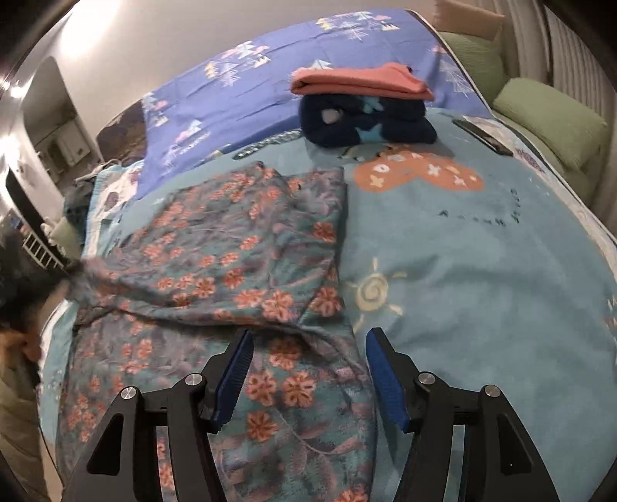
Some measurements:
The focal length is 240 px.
How far from the camera would you say the spot at (107, 238) is? A rough figure will do. Say it as you would aloud.
Seven hundred ten millimetres
How far from the camera would you say the spot at (226, 108) is? A rough figure will do. Say it as you would aloud.
Seven hundred forty-eight millimetres
How far from the camera would you say the spot at (332, 154) is? A rough figure will do. Say it as you would aloud.
Two hundred ninety-five millimetres
How far from the camera would you say the spot at (176, 229) is? A rough figure will do. Say it as you would aloud.
Two hundred eighty-nine millimetres
How far from the camera would you say the spot at (447, 175) is? A rough figure will do. Say it as you would aloud.
Two hundred twelve millimetres
How far from the camera would you say the spot at (489, 363) is? A rough figure will do. Say it as you would aloud.
One hundred two millimetres
I want to know how far the spot at (276, 158) is from the camera. A rough figure will do. Say it as you would aloud.
Three hundred forty-nine millimetres
